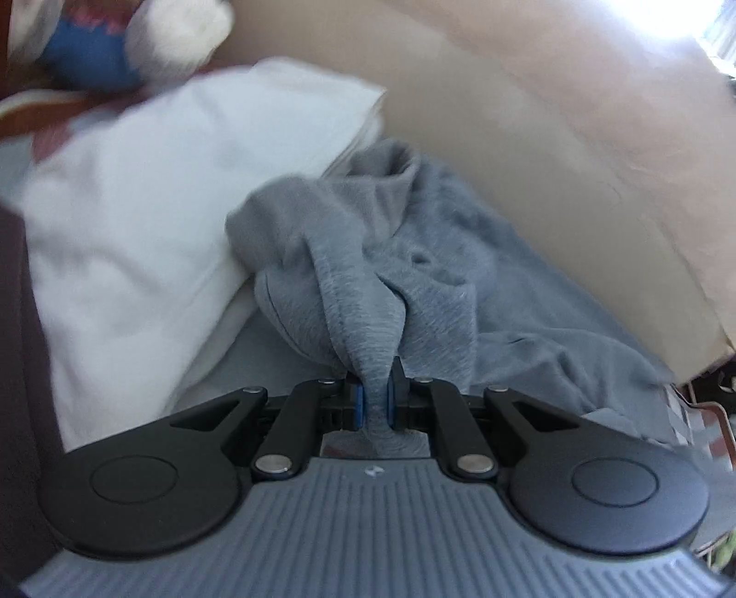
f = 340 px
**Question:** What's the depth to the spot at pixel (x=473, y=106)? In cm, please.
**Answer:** 42.5 cm.

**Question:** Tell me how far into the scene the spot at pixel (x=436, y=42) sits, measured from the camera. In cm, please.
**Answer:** 37.1 cm.

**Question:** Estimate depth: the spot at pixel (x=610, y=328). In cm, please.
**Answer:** 57.0 cm.

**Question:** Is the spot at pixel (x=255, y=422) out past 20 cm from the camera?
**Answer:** No.

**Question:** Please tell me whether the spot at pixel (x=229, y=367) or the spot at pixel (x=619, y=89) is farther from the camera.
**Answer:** The spot at pixel (x=619, y=89).

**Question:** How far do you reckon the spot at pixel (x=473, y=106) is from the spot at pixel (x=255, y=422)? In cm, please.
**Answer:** 50.5 cm.

